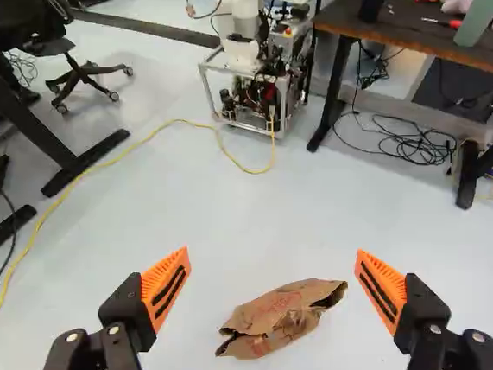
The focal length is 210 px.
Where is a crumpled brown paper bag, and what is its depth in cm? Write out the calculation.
Position in the image: (282, 316)
Edge pixels: (231, 340), (347, 285)
Span in pixels = sqrt((347 - 231)^2 + (340 - 285)^2) = 128 px
True span ≈ 33.9 cm
Depth = focal length * true span / span in pixels = 210 * 33.9 / 128 = 55.6 cm
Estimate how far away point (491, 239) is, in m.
0.97
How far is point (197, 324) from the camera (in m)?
0.79
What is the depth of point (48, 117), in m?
1.49
